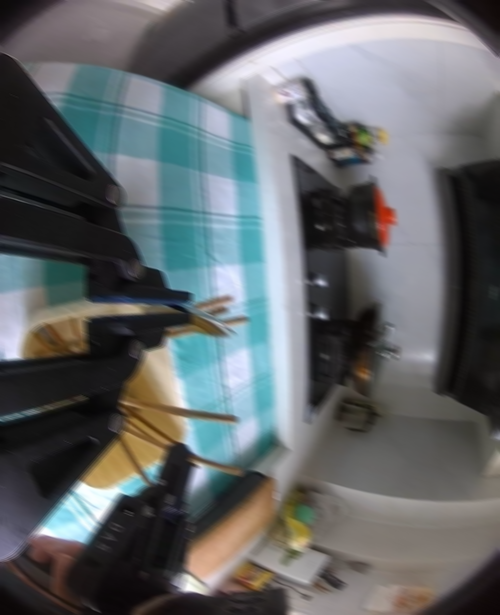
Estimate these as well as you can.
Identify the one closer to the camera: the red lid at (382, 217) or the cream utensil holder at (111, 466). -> cream utensil holder
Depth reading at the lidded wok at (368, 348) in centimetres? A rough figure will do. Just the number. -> 57
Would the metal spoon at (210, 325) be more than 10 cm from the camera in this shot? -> yes
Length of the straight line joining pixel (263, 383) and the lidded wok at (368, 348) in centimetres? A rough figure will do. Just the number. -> 30
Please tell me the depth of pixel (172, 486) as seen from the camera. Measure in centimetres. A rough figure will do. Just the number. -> 12
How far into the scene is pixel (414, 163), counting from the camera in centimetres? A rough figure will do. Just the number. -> 65
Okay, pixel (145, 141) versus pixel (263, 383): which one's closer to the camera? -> pixel (145, 141)
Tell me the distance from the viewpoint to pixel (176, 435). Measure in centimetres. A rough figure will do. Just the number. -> 21
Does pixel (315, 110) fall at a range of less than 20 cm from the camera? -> no
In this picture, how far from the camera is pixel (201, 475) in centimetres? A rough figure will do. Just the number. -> 39
